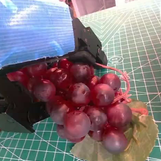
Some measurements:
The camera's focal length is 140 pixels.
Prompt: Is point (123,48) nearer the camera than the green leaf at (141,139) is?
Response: no

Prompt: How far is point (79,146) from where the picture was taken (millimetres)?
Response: 113mm

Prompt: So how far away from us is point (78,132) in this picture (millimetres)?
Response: 83mm

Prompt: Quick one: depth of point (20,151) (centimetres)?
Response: 12.9cm

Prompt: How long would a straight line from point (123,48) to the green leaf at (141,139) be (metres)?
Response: 0.133m

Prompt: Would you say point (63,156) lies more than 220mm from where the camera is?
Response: no

